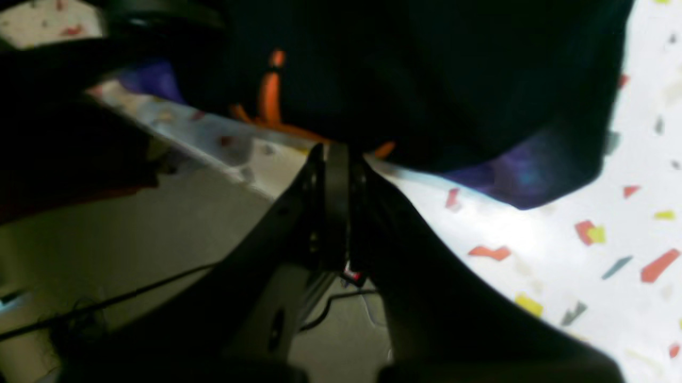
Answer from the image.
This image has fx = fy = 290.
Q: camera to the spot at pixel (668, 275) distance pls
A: 4.9 in.
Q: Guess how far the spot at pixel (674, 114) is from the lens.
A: 4.6 in.
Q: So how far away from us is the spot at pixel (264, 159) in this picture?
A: 6.8 in.
